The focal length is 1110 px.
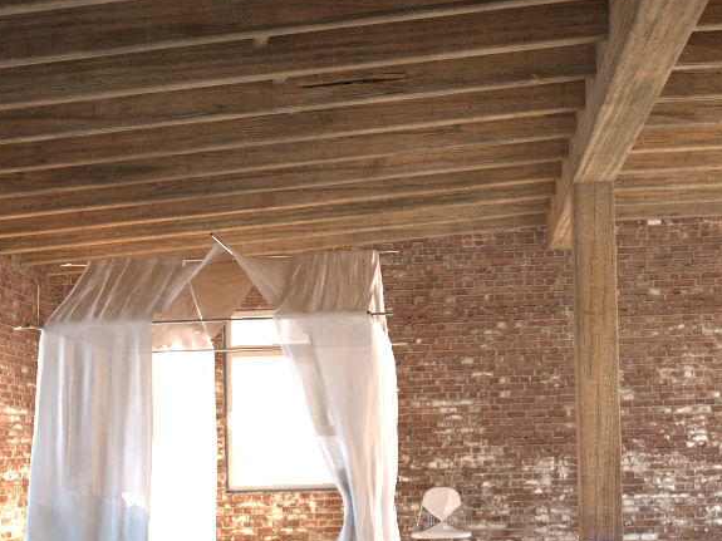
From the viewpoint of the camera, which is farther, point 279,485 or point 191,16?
point 279,485

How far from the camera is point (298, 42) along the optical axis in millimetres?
6302

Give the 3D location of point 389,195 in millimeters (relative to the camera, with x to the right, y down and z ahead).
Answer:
(229, -594, 9126)

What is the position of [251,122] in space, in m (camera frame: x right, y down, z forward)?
(-0.72, -0.95, 7.48)

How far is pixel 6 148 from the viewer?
300 inches

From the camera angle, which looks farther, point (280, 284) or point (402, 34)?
point (280, 284)

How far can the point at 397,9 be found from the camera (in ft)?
18.6

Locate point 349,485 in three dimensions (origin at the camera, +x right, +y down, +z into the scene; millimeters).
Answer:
(-70, 1393, 7115)

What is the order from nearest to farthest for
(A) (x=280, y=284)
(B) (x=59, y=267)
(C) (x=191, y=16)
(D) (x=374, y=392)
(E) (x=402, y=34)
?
(C) (x=191, y=16) < (E) (x=402, y=34) < (D) (x=374, y=392) < (A) (x=280, y=284) < (B) (x=59, y=267)

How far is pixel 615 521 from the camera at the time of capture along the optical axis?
7.72 m

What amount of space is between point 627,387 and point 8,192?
580 cm

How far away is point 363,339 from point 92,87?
226cm

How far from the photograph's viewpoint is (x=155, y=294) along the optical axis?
25.6ft

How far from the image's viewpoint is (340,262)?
26.4ft

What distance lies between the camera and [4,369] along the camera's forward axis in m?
9.93

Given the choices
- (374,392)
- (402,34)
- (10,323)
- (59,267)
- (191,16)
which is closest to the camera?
(191,16)

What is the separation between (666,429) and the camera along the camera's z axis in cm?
1034

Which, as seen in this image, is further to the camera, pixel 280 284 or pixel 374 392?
pixel 280 284

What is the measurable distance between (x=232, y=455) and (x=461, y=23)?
5.79m

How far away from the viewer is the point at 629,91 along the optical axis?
625 centimetres

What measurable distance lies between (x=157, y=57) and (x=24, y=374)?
4977 mm

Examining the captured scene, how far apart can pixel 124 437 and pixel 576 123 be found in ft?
12.3

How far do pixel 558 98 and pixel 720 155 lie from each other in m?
2.25
